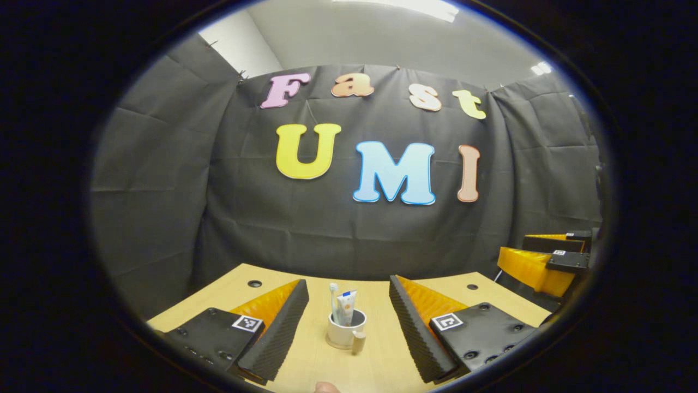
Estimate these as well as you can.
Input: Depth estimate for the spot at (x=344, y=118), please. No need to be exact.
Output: 90 centimeters.
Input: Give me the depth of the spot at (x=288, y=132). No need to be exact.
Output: 89 centimeters.
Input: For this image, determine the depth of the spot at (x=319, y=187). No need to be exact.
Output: 86 centimeters.
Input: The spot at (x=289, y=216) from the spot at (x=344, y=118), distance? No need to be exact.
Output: 68 centimeters.
